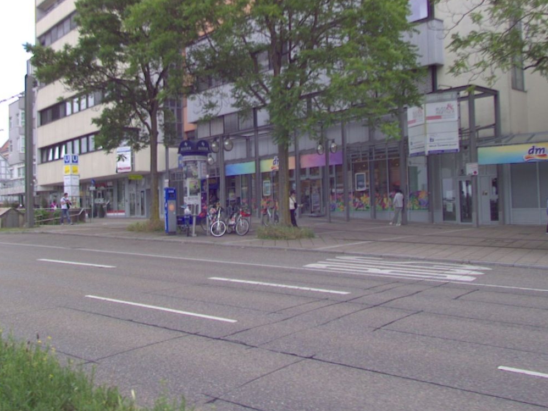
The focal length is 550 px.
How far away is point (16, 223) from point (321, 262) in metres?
20.6

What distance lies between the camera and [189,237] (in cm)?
2089

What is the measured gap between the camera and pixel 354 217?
31157 mm

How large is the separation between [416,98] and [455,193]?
290 inches

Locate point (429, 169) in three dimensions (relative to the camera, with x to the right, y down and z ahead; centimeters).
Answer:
(742, -172, 2753)

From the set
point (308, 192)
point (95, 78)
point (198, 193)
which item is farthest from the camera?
point (308, 192)

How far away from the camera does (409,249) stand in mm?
16383

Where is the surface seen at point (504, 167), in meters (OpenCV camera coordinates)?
(10.07, -1.64, 25.40)

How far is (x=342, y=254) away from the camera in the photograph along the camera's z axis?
15975 mm

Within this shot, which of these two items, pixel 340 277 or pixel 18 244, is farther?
pixel 18 244

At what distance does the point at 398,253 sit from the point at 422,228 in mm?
8960

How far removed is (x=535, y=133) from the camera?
24.9 metres

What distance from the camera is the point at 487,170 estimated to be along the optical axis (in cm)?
2594

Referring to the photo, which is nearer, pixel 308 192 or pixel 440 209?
pixel 440 209

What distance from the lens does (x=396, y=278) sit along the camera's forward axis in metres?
11.5

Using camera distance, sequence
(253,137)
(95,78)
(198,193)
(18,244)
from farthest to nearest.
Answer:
1. (253,137)
2. (198,193)
3. (95,78)
4. (18,244)

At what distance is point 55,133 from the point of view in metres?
51.1

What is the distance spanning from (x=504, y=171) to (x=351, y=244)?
10991mm

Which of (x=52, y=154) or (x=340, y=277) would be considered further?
(x=52, y=154)

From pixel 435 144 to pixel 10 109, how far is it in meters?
56.6

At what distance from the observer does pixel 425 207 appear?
28213mm

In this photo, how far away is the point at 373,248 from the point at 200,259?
203 inches

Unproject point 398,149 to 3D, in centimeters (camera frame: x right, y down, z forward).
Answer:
(567, -251, 2594)
